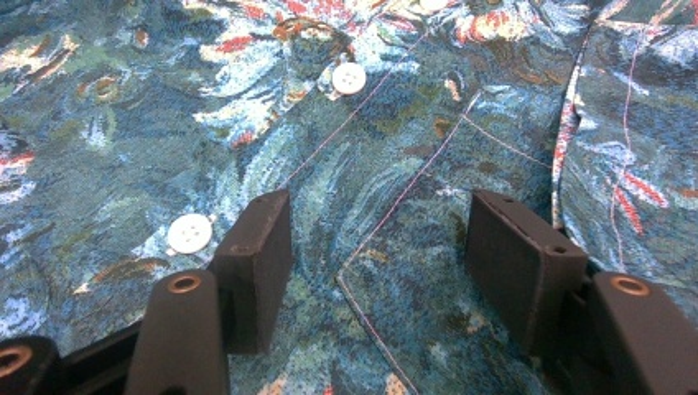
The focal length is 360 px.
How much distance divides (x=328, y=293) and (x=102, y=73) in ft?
0.476

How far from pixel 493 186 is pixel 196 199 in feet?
0.298

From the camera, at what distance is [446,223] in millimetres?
100

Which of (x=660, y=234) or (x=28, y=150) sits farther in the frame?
(x=28, y=150)

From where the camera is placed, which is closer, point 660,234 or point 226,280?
point 226,280

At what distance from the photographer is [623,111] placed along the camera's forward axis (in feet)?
0.397

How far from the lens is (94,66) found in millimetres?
158

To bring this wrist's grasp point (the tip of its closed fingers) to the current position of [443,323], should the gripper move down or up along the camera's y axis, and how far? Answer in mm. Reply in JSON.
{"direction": "down", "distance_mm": 23}

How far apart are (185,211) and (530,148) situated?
112 mm

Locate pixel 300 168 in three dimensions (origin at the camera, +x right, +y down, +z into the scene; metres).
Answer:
(-0.015, -0.009, 0.112)

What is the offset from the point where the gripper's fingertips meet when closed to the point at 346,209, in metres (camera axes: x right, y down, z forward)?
(-0.009, -0.005, -0.010)

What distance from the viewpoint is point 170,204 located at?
0.126 metres

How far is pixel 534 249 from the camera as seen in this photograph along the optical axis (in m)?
0.070

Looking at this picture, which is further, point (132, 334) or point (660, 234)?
point (660, 234)

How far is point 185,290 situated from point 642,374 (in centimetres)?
6.9

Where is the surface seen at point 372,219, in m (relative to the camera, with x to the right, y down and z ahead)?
(0.007, 0.006, 0.101)

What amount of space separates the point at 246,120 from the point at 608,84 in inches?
5.19

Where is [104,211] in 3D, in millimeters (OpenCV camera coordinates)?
(-88, 5, 129)

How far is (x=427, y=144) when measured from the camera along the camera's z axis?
11.7 centimetres

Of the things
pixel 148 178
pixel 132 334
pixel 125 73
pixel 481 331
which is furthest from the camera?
pixel 125 73

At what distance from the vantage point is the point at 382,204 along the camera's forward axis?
0.103 metres

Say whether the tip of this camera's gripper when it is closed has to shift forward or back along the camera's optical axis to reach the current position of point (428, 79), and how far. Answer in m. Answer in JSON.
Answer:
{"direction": "forward", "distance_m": 0.023}

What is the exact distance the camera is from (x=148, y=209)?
12.8 centimetres

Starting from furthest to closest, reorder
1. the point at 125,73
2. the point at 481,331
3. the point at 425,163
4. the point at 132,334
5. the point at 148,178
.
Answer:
the point at 125,73, the point at 148,178, the point at 425,163, the point at 481,331, the point at 132,334

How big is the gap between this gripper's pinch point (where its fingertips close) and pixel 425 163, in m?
0.025

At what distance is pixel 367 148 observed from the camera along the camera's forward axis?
117 mm

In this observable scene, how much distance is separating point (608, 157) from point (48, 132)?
0.685 ft
